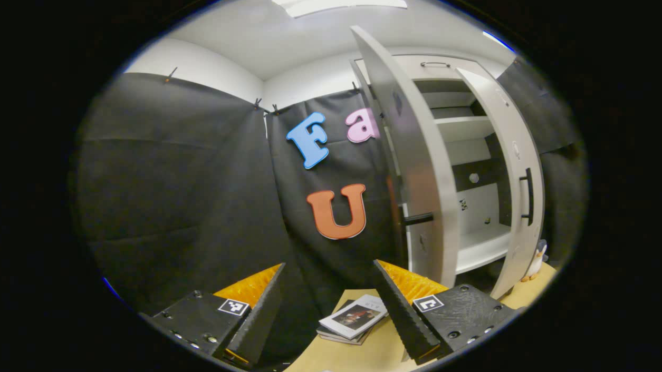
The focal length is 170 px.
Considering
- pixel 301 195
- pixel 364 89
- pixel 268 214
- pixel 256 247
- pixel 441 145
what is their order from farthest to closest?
pixel 301 195
pixel 268 214
pixel 256 247
pixel 364 89
pixel 441 145

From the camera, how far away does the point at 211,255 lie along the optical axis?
0.461 m

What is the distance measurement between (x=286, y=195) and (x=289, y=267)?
0.473m

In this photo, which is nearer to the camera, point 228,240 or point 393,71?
point 393,71

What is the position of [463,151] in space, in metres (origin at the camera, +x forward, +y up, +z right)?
(0.524, 0.166, 0.549)

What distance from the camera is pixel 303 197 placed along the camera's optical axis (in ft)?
3.105

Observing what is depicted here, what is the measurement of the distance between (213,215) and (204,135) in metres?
0.386

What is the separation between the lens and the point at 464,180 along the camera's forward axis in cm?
52.2

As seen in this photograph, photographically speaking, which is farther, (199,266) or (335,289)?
(335,289)

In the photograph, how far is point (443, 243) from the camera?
11.2 centimetres

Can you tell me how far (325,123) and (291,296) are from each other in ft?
3.769

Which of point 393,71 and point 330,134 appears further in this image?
point 330,134

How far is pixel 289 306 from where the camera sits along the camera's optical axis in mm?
678

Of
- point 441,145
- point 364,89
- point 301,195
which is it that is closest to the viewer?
point 441,145

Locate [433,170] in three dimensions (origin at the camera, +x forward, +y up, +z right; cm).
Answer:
(12.0, 1.4, 8.4)

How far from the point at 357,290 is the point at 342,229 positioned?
0.433 metres

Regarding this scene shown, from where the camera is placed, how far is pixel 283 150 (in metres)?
0.962

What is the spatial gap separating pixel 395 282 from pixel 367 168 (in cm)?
80.0

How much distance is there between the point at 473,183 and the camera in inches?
19.99

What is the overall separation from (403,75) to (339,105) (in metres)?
0.905

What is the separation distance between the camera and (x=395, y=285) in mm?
94

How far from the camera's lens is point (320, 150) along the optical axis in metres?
0.927

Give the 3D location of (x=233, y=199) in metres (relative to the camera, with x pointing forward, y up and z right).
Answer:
(0.642, -0.064, -0.420)
